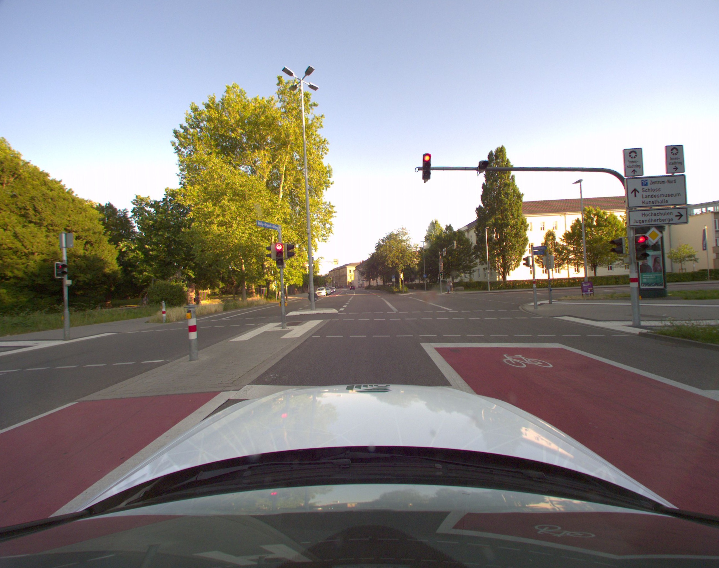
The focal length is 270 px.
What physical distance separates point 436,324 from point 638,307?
10.5 m

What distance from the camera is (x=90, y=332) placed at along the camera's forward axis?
42.0 ft

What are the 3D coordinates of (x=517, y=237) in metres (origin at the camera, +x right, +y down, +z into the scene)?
(22.91, -6.60, 40.38)

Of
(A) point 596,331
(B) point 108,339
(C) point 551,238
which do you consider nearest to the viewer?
(A) point 596,331

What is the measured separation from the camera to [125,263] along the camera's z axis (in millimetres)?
43776

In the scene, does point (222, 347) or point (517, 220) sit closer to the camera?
point (222, 347)

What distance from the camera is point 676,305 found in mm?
12686

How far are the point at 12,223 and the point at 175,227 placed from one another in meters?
17.2

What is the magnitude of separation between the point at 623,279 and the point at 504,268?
14007 mm

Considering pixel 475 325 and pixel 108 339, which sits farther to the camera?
pixel 108 339

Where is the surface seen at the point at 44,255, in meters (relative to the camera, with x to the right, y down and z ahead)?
(-30.28, -2.49, 25.48)

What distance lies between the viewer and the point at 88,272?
26819mm

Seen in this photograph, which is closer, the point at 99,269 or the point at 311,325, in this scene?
the point at 311,325

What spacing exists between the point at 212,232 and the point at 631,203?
90.6 feet

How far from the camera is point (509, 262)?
129ft

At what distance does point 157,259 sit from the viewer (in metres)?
40.9

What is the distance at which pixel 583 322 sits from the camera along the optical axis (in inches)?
392

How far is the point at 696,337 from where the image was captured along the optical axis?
6.62 meters

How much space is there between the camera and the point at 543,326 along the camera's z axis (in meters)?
9.62

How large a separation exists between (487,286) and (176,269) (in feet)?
152

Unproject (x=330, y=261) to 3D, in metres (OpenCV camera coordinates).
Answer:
(-5.26, -3.26, 41.86)

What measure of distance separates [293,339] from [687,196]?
13.4 m

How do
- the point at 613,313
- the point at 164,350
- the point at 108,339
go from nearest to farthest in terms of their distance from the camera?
the point at 164,350, the point at 108,339, the point at 613,313
